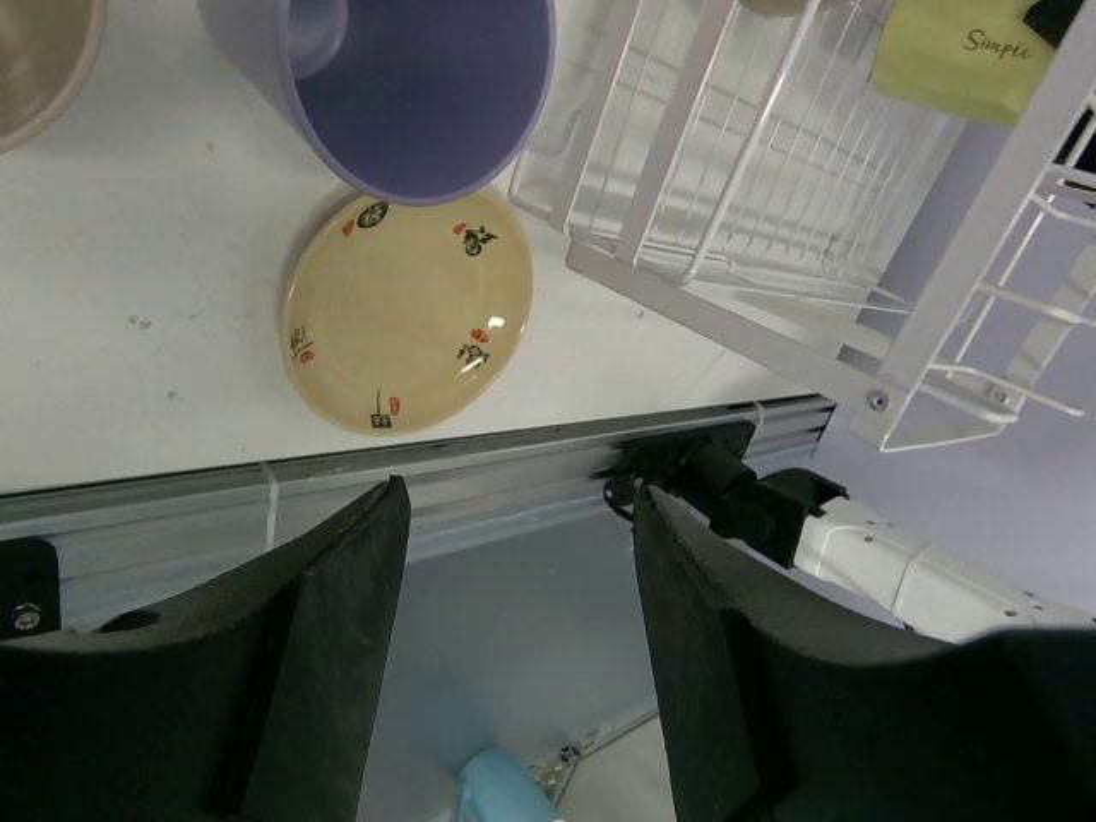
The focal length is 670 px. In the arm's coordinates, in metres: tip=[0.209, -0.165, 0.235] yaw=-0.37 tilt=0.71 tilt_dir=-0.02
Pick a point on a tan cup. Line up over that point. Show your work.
Tan cup: pixel (52, 38)
Going straight down, the gripper lands at: (209, 206)
Gap right in the picture ≈ -0.044 m
Gap up in the picture ≈ 0.081 m
Picture right, in the arm's axes = (cos(yaw), sin(yaw)) = (cos(-0.37), sin(-0.37)) = (0.932, -0.362)
Picture up, in the arm's axes = (-sin(yaw), cos(yaw)) = (0.362, 0.932)
Move = gap right * picture right + gap up * picture up = -0.044 * (0.932, -0.362) + 0.081 * (0.362, 0.932) = (-0.012, 0.091) m
New position = tip + move = (0.209, -0.165) + (-0.012, 0.091) = (0.197, -0.074) m
Length of the move = sqrt((-0.012)^2 + 0.091^2) = 0.092 m
Lined up before moving (within 0.02 m)? 0.092 >= 0.02, so no
